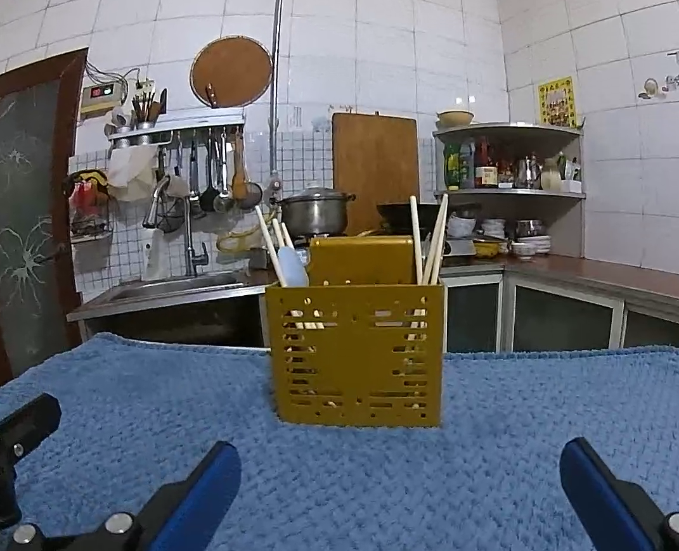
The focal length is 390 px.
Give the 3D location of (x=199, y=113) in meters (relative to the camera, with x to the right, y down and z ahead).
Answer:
(-0.617, -0.704, 1.509)

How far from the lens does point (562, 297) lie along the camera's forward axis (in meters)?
1.131

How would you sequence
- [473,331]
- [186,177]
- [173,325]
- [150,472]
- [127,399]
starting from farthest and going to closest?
[186,177]
[473,331]
[173,325]
[127,399]
[150,472]

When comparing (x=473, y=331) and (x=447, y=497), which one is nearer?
(x=447, y=497)

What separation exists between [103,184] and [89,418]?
1259mm

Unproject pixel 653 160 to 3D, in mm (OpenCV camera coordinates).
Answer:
(1256, -538, 1182)

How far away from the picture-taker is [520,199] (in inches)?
72.93

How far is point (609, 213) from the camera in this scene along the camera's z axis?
1.443 meters

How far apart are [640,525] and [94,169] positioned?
5.501ft

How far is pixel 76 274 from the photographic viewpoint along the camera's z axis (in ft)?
4.711

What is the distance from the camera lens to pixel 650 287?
85.9 cm

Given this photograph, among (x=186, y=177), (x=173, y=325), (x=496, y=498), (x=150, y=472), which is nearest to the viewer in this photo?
(x=496, y=498)

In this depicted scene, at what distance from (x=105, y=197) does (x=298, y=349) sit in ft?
4.979

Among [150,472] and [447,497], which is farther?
[150,472]

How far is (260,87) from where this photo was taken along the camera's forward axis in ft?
5.167

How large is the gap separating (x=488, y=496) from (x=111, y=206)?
1.716 meters

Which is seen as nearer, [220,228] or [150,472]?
[150,472]

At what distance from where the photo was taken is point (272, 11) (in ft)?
5.086

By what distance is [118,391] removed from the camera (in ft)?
1.386

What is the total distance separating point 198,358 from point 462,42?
216.7 cm

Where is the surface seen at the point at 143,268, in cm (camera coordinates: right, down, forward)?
(-82.9, -5.1, 150.5)

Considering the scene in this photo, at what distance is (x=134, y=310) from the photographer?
3.330 ft

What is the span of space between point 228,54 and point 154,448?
5.587ft
